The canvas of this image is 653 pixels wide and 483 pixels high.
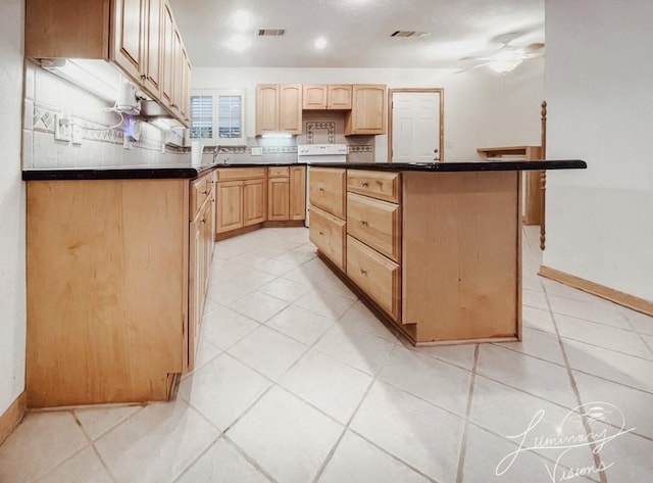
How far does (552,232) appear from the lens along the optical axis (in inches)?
105

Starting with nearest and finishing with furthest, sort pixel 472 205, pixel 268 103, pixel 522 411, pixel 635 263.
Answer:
pixel 522 411 < pixel 472 205 < pixel 635 263 < pixel 268 103

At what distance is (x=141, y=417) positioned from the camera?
119cm

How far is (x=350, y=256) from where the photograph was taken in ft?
7.59

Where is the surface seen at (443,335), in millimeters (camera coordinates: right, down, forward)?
(540, 434, 1679)

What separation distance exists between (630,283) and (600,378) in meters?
1.07

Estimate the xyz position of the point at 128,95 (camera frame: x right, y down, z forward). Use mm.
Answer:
(-1117, -821, 2043)

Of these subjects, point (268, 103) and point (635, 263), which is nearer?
point (635, 263)

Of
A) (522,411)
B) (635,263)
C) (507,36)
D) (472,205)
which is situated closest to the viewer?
(522,411)

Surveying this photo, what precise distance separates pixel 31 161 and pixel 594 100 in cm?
297

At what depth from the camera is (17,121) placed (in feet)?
3.75

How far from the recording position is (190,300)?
1285 millimetres

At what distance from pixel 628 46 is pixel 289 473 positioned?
2.76m

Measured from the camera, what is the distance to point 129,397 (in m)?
1.26

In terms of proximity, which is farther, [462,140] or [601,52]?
[462,140]

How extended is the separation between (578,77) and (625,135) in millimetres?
563

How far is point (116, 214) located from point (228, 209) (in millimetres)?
3051

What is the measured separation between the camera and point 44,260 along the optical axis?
3.88 feet

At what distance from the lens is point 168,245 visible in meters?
1.23

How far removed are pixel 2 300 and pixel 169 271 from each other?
0.45m

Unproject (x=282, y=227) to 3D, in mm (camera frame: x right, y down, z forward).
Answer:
(-636, -205, 5199)

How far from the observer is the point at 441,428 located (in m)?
1.13

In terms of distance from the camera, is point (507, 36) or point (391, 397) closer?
point (391, 397)
